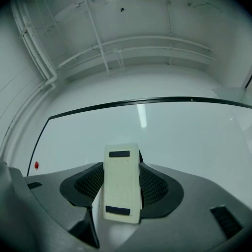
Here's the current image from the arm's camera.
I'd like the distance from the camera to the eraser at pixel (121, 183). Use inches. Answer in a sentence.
From where the picture was taken, the eraser at pixel (121, 183) is about 3.4 inches away.
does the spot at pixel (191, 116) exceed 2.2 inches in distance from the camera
Yes.
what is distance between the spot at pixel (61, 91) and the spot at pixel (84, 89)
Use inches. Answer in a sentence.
A string stretched from the spot at pixel (61, 91) to the spot at pixel (84, 89) would measure 41.7 inches.
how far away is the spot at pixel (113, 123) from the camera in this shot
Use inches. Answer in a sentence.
The image puts the spot at pixel (113, 123) at a depth of 6.8 inches.
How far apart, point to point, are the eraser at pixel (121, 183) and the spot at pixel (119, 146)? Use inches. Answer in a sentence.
Going straight from the eraser at pixel (121, 183) to the spot at pixel (119, 146) covers 2.1 inches.
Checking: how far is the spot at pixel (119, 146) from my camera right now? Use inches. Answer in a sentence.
The distance from the camera to the spot at pixel (119, 146) comes out to 4.4 inches.
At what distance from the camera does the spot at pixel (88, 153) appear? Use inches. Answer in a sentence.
From the lens, the spot at pixel (88, 153) is about 5.8 inches away.
